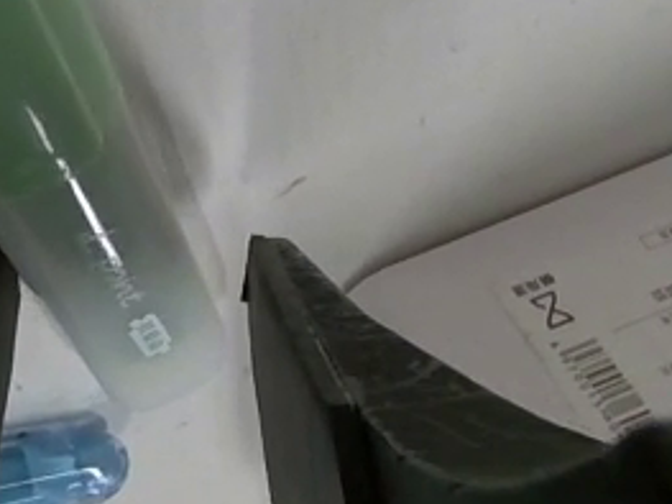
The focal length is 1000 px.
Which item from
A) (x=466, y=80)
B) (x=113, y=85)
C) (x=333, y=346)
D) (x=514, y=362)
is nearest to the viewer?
(x=333, y=346)

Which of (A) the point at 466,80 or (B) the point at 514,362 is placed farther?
(B) the point at 514,362

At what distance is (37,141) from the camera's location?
0.123 m

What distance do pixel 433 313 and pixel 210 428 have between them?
2.35 inches

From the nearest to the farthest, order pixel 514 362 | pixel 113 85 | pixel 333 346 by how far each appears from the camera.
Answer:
pixel 333 346
pixel 113 85
pixel 514 362

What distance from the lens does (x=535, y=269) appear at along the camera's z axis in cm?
19.8

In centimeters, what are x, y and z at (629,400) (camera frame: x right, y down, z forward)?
(4.9, 2.4, 18.3)

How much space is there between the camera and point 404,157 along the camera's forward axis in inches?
6.74

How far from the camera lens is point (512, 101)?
0.567 ft

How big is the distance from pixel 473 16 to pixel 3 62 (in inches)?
2.82

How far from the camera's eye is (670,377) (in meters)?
0.186

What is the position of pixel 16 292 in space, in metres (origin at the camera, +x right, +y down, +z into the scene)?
(-0.048, 0.006, 0.147)

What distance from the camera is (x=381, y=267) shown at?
0.649 ft

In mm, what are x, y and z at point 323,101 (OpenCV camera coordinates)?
(-2, -22, 149)

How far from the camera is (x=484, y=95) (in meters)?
0.168

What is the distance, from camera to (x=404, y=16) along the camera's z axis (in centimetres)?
14.2

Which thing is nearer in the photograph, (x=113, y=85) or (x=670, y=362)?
(x=113, y=85)

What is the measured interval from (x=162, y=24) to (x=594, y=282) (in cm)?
10.7

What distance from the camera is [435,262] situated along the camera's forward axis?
0.651 feet

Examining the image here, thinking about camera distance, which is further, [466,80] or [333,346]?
[466,80]

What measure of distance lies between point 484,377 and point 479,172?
0.036 meters

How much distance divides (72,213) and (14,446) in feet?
0.218

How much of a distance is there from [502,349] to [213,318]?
0.170 feet
